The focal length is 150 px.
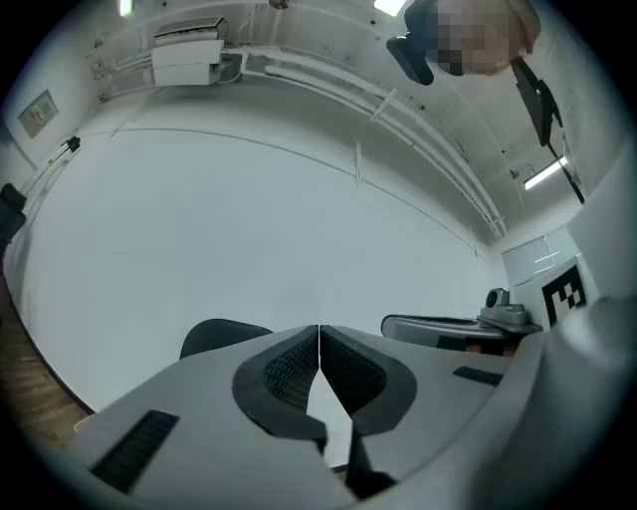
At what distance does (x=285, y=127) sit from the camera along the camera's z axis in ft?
3.28

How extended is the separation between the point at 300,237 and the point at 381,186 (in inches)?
34.92

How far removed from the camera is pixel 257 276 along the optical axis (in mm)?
676

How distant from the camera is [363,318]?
821 millimetres

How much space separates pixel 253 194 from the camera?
0.78 metres

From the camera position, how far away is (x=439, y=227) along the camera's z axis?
1.40 meters

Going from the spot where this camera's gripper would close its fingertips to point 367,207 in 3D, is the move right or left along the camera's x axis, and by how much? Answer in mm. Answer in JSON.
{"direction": "right", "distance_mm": 358}

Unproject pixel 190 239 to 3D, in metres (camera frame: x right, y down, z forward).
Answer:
(-0.623, -0.070, 0.599)

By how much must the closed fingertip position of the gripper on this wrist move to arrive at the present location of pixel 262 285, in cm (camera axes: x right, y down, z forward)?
(-27.4, 9.6, 56.4)

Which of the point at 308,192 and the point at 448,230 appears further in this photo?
the point at 448,230

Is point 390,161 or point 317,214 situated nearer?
point 317,214

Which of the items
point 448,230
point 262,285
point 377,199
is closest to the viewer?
point 262,285

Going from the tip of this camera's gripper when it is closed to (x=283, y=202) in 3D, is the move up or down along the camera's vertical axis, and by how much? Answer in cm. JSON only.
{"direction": "up", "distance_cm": 35.1}

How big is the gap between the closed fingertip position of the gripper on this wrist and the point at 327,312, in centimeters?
69.2

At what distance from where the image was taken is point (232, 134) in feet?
2.70

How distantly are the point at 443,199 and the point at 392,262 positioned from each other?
1.42 m

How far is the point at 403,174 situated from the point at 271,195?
53.64 inches

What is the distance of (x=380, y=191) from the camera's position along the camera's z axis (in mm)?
1167

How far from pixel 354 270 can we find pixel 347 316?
270mm

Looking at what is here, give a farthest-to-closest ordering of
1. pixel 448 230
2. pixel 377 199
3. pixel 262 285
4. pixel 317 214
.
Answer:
pixel 448 230 → pixel 377 199 → pixel 317 214 → pixel 262 285

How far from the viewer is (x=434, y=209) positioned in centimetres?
141.4

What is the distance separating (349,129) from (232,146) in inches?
44.26

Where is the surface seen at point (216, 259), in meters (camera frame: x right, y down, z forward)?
(-0.481, 0.027, 0.626)

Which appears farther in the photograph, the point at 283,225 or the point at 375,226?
the point at 375,226

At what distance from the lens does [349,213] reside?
989mm

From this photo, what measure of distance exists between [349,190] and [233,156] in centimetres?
83.5

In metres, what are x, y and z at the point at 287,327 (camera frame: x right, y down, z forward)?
(-0.149, 0.346, 0.657)
